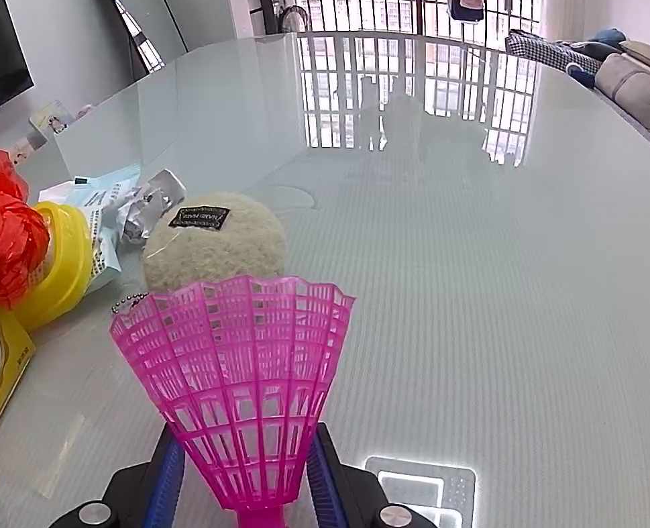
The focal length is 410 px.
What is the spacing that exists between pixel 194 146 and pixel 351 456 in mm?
310

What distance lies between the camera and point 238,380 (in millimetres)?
92

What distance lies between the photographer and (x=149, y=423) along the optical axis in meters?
0.146

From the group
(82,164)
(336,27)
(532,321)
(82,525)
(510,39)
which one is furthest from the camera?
(336,27)

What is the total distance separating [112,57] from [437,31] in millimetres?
2895

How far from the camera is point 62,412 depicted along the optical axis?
147 millimetres

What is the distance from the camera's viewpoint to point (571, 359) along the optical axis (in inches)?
6.79

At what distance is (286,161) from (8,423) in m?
0.263

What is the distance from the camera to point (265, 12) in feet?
8.772

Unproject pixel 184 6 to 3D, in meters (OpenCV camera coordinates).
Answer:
(-0.649, -1.434, 1.823)

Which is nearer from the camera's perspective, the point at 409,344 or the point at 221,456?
the point at 221,456

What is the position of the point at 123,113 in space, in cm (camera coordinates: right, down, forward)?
(-25.9, -21.9, 49.0)

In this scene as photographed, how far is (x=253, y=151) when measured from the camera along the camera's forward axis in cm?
33.8

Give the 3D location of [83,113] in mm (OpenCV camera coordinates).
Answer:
(-930, -668, 1399)

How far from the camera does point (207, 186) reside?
29.3 centimetres

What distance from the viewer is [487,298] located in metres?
0.202

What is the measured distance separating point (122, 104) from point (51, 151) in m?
0.153

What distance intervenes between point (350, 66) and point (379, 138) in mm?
299

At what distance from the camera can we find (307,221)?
25.2 cm

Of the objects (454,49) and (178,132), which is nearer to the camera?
(178,132)

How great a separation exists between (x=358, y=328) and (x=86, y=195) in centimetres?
18.3

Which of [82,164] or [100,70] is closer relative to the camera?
[82,164]

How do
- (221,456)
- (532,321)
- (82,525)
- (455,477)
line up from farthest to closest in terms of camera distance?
(532,321) → (455,477) → (221,456) → (82,525)
